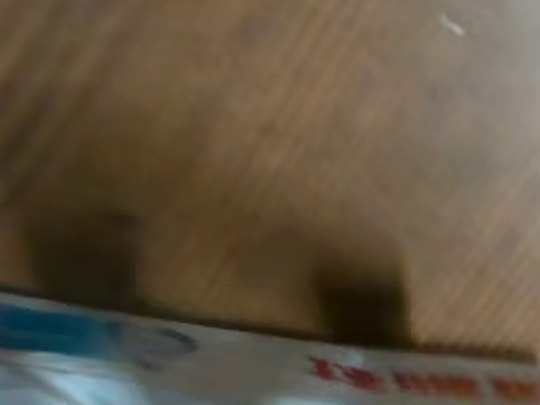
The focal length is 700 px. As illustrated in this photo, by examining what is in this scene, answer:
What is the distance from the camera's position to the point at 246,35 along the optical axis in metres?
0.117

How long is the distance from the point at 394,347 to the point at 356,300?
0.043ft

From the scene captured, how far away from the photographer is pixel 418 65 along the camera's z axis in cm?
11.9

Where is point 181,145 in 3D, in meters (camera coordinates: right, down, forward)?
(-0.015, -0.010, 0.123)

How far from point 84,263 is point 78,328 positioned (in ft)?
0.044

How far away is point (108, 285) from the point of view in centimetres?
13.1

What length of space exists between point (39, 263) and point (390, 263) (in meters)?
0.065

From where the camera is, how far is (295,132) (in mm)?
123

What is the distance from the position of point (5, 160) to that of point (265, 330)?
57mm

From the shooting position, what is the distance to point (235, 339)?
0.422 feet

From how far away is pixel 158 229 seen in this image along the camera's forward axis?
5.03 inches

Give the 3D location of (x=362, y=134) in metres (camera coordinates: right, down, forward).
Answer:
(0.016, -0.012, 0.123)

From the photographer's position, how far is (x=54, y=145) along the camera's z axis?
122mm

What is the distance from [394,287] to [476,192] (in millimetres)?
23

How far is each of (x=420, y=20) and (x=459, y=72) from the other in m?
0.011

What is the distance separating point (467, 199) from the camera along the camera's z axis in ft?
0.416

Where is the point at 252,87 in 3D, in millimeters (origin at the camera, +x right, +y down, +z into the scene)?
(-3, -20, 120)

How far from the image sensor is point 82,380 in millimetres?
107
